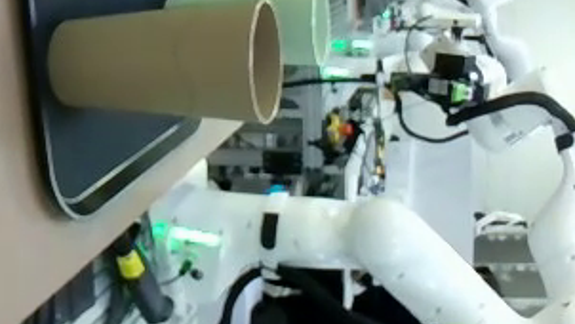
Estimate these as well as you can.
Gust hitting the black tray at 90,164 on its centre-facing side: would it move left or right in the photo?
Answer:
left
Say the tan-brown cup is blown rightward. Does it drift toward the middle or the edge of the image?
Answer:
the middle
